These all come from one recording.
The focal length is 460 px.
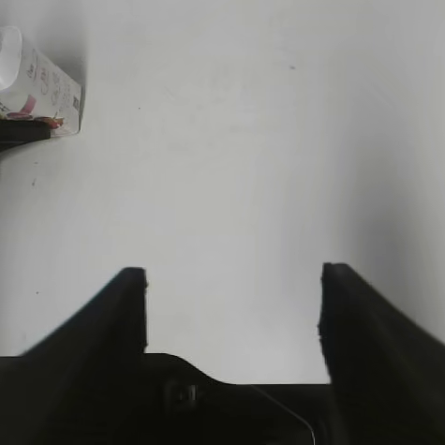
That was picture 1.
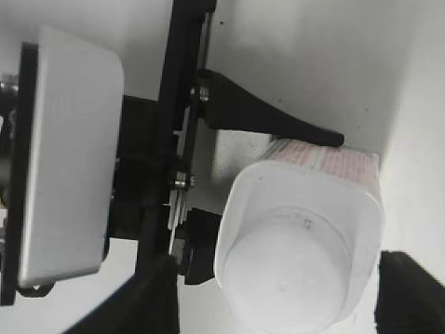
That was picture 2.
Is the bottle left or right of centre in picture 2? right
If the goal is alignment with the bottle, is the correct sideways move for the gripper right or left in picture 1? left
